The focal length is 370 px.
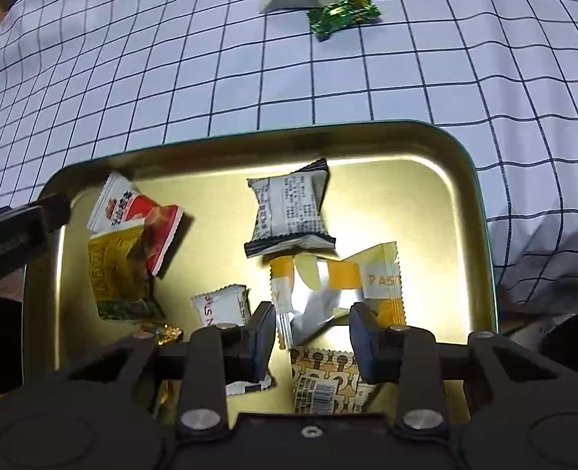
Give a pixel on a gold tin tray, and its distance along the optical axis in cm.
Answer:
(468, 200), 20.0 cm

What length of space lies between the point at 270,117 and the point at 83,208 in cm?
16.5

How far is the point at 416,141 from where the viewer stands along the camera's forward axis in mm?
217

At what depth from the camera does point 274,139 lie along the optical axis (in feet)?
0.745

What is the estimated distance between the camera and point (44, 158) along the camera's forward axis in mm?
333

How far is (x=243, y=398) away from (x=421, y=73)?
25.3 cm

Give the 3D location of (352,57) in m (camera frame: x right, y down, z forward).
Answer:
(0.047, -0.137, 0.268)

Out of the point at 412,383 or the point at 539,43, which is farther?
the point at 539,43

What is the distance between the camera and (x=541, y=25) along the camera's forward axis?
0.234 meters

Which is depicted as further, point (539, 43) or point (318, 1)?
point (318, 1)

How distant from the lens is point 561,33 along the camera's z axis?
227 millimetres

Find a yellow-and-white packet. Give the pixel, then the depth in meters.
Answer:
(336, 291), 0.201 meters

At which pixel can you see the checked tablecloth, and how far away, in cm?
(534, 88), 22.1 cm

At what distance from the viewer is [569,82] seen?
216 millimetres

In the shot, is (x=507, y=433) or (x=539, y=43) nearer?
(x=507, y=433)

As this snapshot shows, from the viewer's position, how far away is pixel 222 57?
30.3 cm

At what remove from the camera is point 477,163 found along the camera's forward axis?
0.219 m

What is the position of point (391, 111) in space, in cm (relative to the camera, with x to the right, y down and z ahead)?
(7.1, -8.6, 24.6)

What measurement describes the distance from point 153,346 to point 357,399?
13.1 cm

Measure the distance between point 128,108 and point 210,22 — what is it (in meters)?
0.115
